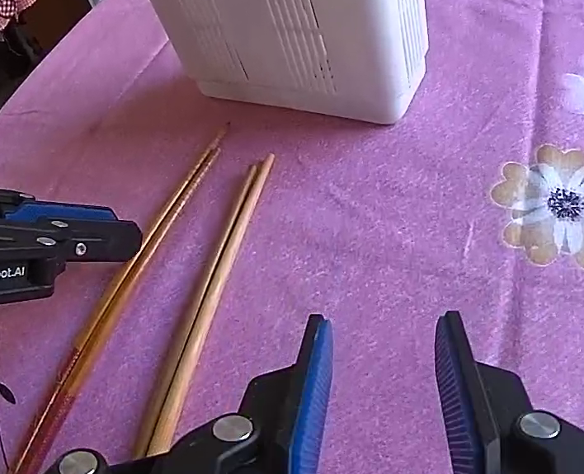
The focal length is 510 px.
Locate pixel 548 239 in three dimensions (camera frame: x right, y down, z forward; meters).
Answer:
(0.103, 0.002, 0.187)

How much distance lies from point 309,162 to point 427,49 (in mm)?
103

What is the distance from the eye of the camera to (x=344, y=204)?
227mm

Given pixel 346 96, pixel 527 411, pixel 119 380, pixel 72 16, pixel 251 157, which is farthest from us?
pixel 72 16

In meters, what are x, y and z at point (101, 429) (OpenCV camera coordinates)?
(-0.085, 0.083, 0.199)

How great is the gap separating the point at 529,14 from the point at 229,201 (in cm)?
21.4

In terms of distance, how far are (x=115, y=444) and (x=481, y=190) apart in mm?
193

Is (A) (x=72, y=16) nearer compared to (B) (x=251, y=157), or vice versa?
(B) (x=251, y=157)

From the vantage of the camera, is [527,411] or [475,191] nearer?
[527,411]

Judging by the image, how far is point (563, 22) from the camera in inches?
10.09

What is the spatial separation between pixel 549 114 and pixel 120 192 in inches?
9.12

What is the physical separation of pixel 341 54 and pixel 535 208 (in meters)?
0.109

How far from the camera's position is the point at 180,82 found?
321 mm

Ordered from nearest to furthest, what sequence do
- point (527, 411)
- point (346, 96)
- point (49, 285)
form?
point (527, 411)
point (49, 285)
point (346, 96)

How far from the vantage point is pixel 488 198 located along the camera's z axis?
0.678 ft

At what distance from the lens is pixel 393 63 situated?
0.699ft

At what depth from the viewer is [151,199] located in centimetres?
26.6

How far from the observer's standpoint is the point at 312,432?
8.9 centimetres

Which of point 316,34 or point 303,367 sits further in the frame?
point 316,34

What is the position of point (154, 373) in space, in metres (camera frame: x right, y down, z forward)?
(-0.060, 0.058, 0.207)

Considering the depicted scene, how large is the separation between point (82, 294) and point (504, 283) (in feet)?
0.654

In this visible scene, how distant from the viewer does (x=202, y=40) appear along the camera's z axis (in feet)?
0.825

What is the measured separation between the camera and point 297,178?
24.4cm
